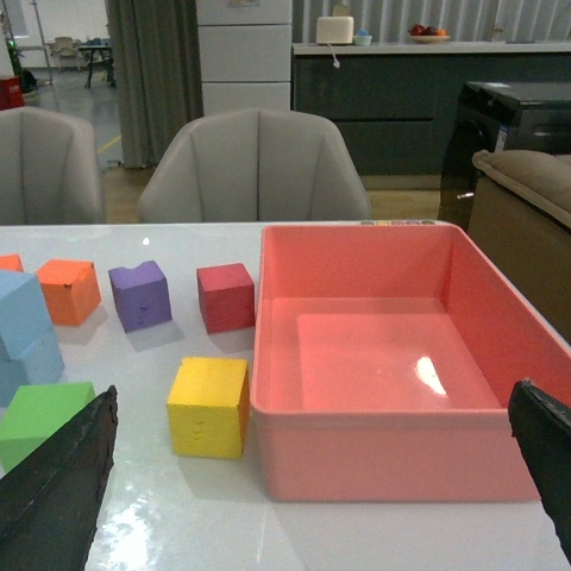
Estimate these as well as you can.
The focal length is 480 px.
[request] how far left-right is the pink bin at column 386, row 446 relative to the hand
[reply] Right: 3 inches
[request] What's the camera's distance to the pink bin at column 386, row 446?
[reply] About 13 inches
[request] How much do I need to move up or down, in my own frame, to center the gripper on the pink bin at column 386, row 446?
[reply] Down: 7 inches
